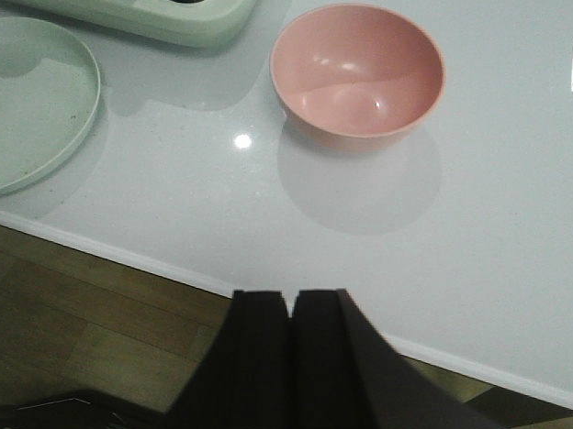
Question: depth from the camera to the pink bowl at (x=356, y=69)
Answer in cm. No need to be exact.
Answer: The pink bowl at (x=356, y=69) sits about 39 cm away.

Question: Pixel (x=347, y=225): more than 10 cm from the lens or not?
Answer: Yep.

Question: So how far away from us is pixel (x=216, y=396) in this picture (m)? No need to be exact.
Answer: It's about 0.08 m away.

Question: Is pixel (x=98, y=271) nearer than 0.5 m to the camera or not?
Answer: Nope.

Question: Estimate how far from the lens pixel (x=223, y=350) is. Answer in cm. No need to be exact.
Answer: It's roughly 9 cm from the lens.

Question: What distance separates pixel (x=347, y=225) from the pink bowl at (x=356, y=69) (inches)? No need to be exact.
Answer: Best guess: 5 in.

